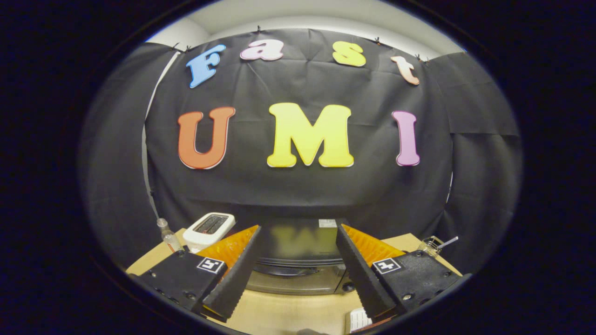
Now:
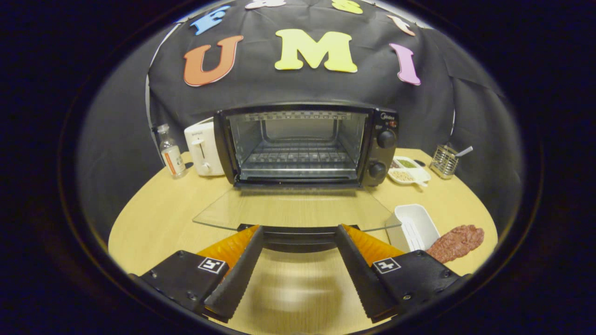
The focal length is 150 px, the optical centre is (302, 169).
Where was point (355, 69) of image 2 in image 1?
[351, 162]
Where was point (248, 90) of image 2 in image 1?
[241, 187]
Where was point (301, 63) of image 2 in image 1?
[294, 159]
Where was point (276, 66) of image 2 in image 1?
[269, 162]
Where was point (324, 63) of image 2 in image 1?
[318, 158]
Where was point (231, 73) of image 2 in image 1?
[223, 163]
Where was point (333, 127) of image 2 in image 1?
hidden
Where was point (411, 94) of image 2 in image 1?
[409, 175]
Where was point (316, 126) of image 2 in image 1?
hidden
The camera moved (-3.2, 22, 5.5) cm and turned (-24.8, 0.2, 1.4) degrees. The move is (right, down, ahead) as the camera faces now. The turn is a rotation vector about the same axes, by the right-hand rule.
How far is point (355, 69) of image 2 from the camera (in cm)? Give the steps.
In image 1: (351, 162)
Lens distortion: too large to triangulate
Depth by eye ≈ 48.9 cm
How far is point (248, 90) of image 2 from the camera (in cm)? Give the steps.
In image 1: (241, 187)
Lens distortion: too large to triangulate
Depth by eye ≈ 51.6 cm
